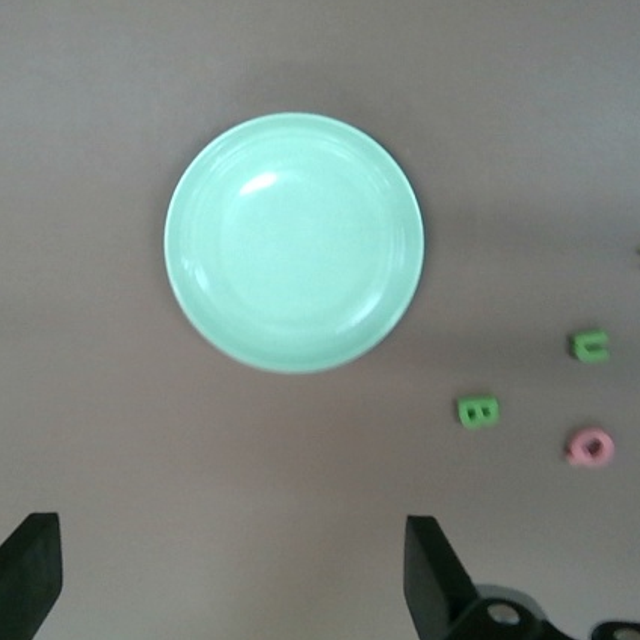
To be aimed dead at the plate @ column 296, row 236, I should move in my camera view up.
Only counting the approach direction, the plate @ column 296, row 236 is forward of the fingertip plane by 32 cm.
Measured sideways from the fingers, the position of the plate @ column 296, row 236 is 3 cm right.
